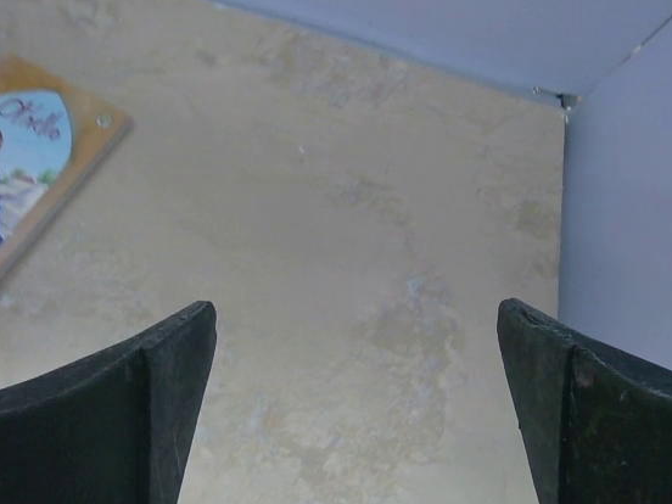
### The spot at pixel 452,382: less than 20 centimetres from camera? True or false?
false

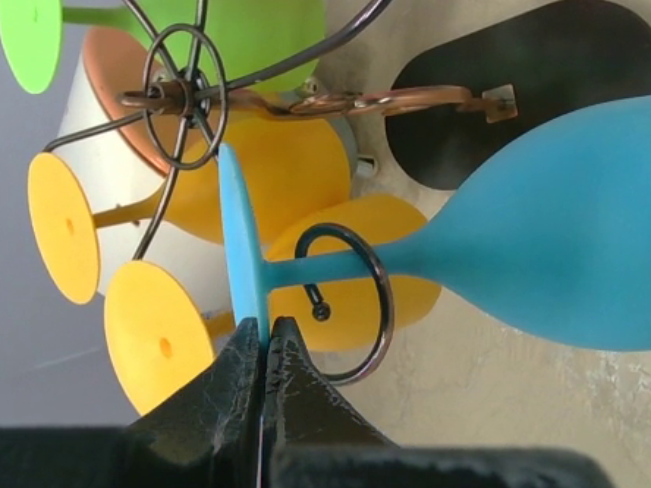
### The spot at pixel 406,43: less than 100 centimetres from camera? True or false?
true

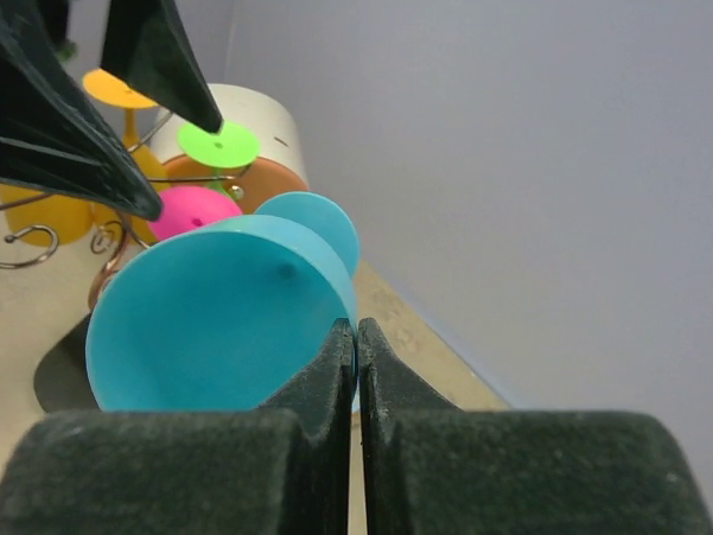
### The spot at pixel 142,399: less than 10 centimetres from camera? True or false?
false

